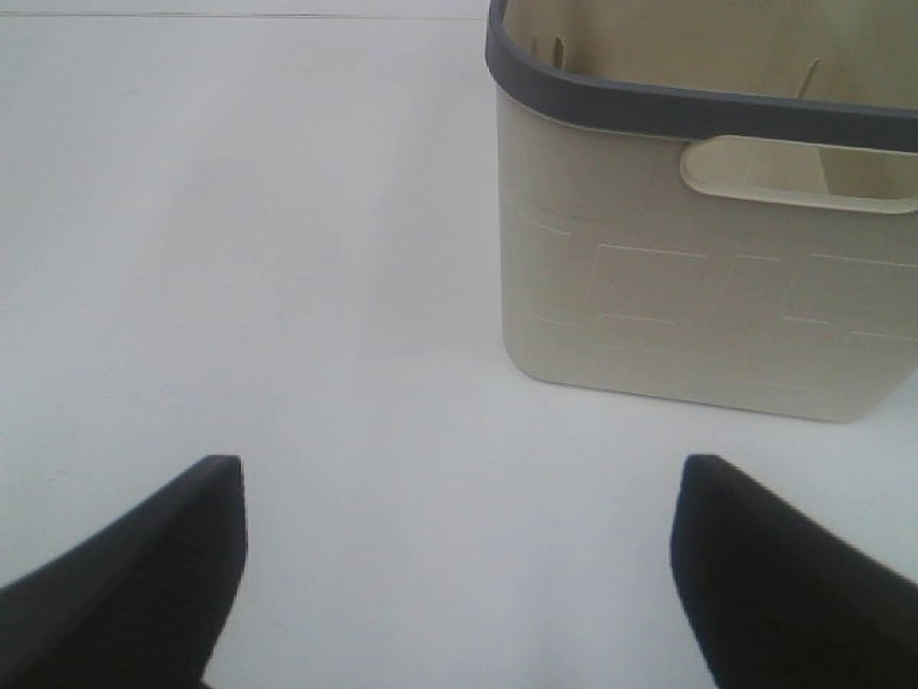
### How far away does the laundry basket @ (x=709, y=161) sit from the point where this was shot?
about 0.268 m

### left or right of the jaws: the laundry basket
right

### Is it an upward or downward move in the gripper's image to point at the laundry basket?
up

